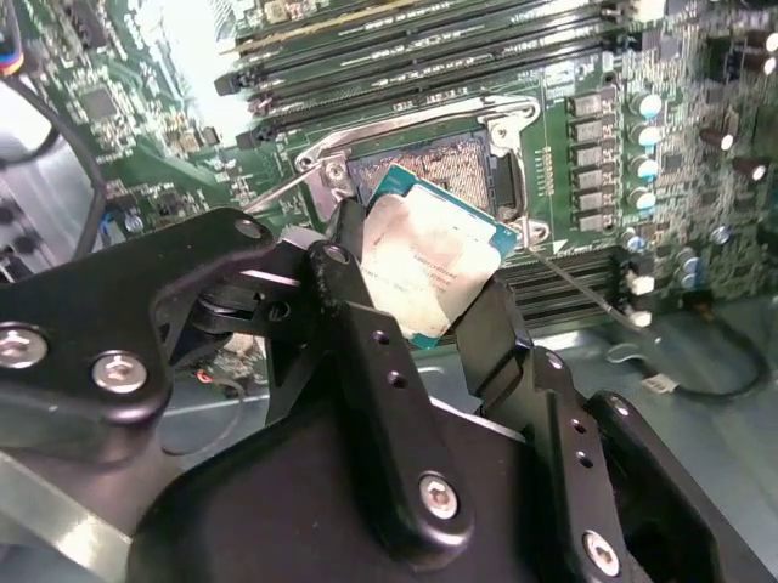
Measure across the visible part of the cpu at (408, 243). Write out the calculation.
Real size ≈ 4.5 cm
Edge pixels: (367, 210), (476, 297)
Size in the image = √((476 - 367)² + (297 - 210)²) = 139 px
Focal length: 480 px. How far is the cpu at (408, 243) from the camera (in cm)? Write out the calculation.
Depth = focal length · real size / size in the image = 480 · 4.5 / 139 = 15.5 cm
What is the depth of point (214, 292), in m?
0.102
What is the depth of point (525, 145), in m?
0.202
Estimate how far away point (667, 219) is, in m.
0.220
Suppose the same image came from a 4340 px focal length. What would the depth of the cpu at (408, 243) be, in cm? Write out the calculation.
Depth = focal length · real size / size in the image = 4340 · 4.5 / 139 = 140.5 cm
